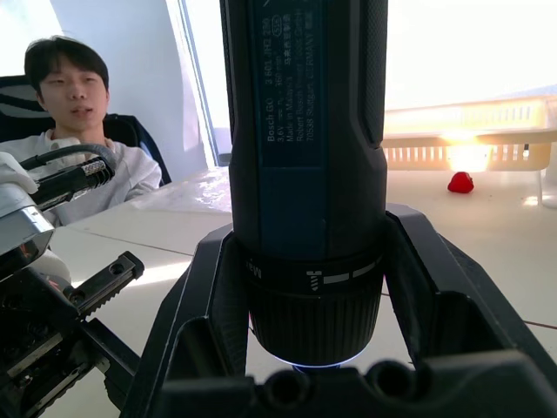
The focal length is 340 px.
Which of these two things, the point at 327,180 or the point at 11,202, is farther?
the point at 11,202

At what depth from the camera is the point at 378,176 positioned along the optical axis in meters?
0.072

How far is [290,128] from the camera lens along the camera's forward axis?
0.067 meters

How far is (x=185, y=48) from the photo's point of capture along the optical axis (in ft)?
3.366

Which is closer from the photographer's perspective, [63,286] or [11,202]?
[11,202]

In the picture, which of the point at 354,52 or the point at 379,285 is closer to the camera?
the point at 354,52

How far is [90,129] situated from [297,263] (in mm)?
1008

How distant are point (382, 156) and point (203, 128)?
1082 mm

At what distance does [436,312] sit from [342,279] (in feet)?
0.069

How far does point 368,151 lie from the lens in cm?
6.8

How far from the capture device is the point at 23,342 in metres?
0.134

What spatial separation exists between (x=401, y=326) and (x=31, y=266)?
14.9 centimetres

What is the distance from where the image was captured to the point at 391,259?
0.261 feet

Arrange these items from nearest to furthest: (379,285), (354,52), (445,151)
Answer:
(354,52) → (379,285) → (445,151)

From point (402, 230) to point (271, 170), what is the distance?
32mm

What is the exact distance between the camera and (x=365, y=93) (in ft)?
0.214

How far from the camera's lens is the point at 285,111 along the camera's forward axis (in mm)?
66

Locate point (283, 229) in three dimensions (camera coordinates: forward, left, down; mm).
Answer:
(73, -1, 5)

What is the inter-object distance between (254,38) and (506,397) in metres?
0.069

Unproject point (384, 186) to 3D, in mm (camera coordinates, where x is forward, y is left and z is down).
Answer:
(76, -23, -5)

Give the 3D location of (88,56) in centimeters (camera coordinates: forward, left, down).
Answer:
(84.9, 48.9, -38.5)

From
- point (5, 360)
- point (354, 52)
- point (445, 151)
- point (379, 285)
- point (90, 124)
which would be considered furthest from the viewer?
point (90, 124)

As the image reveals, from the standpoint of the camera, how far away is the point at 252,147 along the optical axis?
0.229 feet
